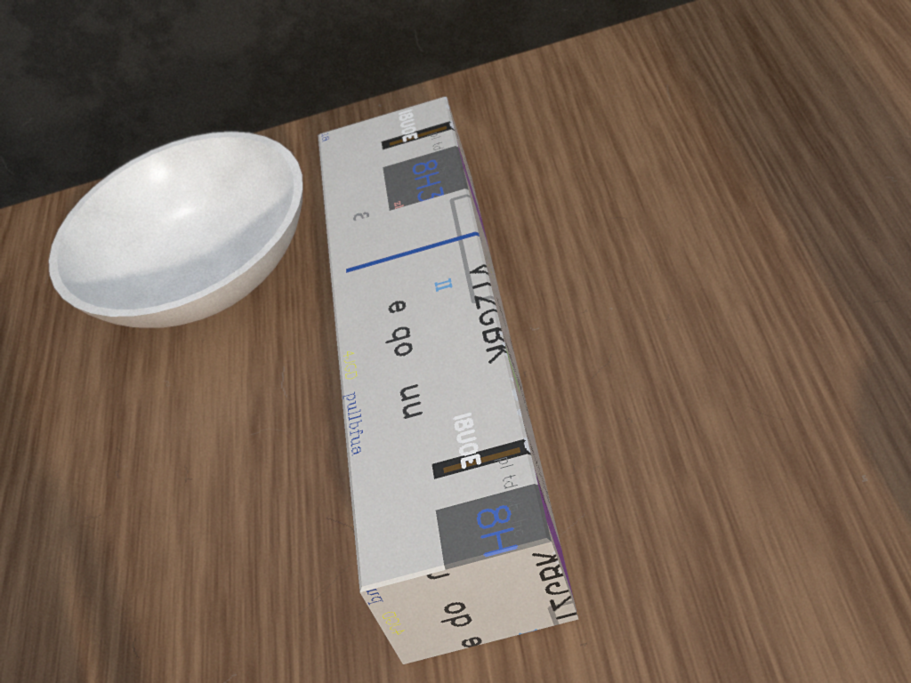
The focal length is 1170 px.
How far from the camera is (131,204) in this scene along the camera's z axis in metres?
0.427

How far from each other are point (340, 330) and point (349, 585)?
69mm

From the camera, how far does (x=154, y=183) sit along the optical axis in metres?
0.429

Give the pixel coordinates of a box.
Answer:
(432,397)

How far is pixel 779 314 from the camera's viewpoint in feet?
1.099

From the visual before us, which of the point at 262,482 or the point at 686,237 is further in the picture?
the point at 686,237

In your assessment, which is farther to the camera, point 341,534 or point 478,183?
point 478,183

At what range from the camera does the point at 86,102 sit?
0.749 metres

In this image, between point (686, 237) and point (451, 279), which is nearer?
point (451, 279)

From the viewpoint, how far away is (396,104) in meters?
0.455

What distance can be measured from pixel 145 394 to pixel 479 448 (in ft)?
0.475

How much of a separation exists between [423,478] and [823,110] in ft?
0.665

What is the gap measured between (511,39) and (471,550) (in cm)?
55.3

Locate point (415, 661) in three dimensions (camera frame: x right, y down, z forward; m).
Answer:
(-0.010, 0.079, 0.288)

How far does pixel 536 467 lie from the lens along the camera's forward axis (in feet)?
0.951

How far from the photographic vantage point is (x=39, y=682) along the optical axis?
313mm

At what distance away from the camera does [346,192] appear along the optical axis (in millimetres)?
364

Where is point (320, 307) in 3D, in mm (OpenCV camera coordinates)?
(-45, -11, 387)
